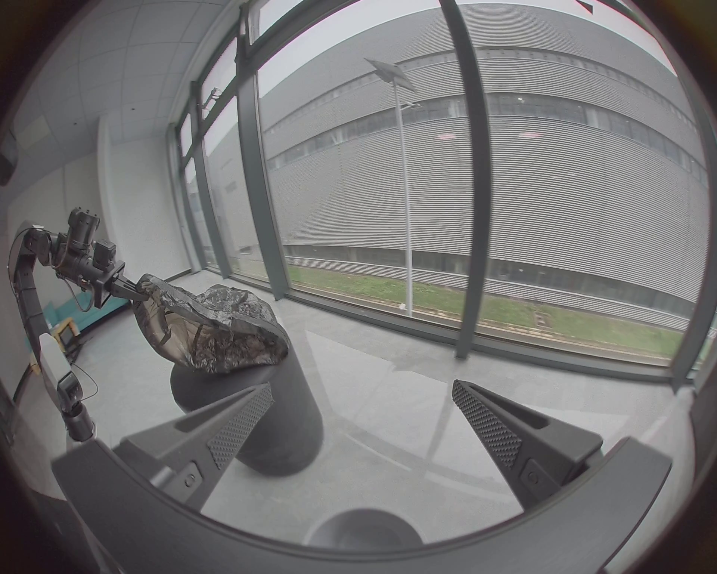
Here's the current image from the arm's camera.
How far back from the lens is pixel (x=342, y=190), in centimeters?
95.1
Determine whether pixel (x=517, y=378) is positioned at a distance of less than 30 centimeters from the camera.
No
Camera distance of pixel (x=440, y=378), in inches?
28.9
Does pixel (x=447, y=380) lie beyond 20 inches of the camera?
Yes
